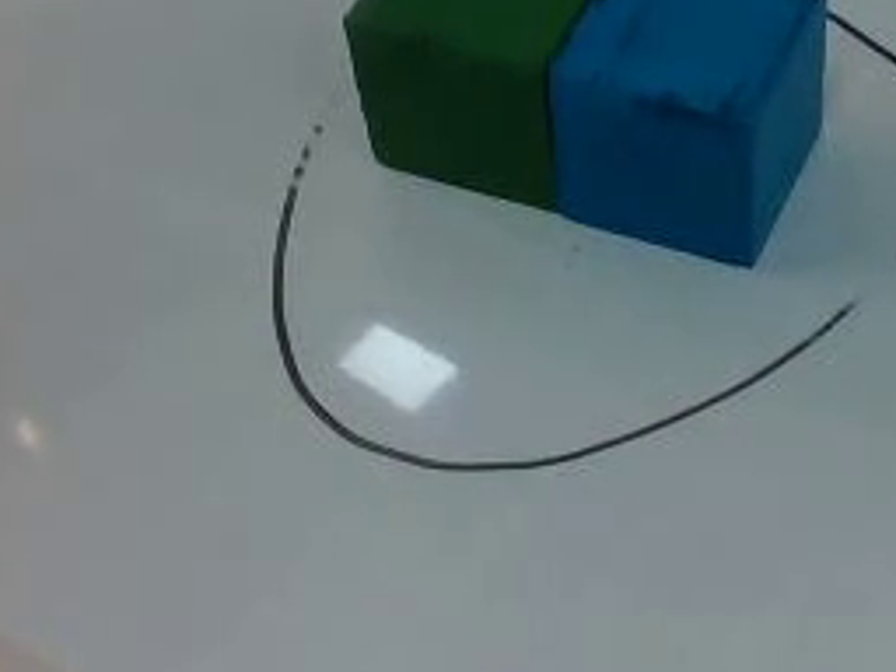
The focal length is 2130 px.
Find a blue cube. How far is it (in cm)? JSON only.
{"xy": [684, 82], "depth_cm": 46.6}
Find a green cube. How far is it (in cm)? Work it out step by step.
Pixel: (460, 29)
Edge pixels: (347, 13), (547, 62)
Apparent size = sqrt((547 - 347)^2 + (62 - 13)^2) = 206 px
Real size: about 4.9 cm
Distance from the camera = focal length * real size / apparent size = 2130 * 4.9 / 206 = 50.7 cm
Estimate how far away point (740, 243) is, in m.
0.493
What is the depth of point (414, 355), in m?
0.486
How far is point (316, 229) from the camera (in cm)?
51.3
